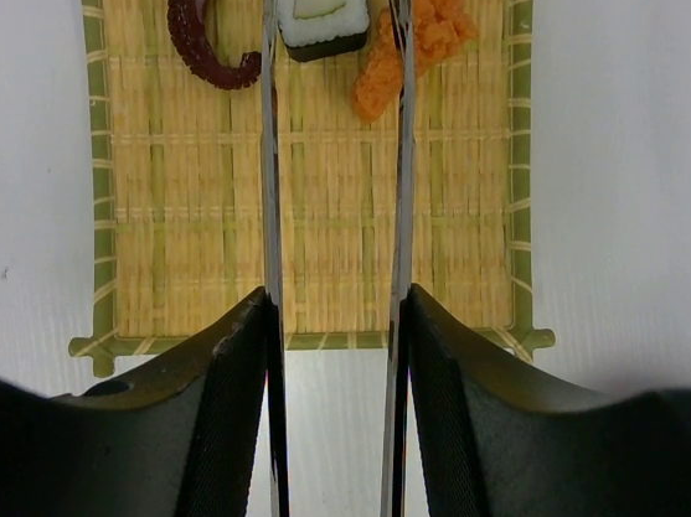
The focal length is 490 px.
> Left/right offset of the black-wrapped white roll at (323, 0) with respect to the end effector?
0.5 centimetres to the left
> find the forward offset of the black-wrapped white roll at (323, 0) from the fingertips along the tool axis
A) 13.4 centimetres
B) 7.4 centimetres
A) 13.4 centimetres
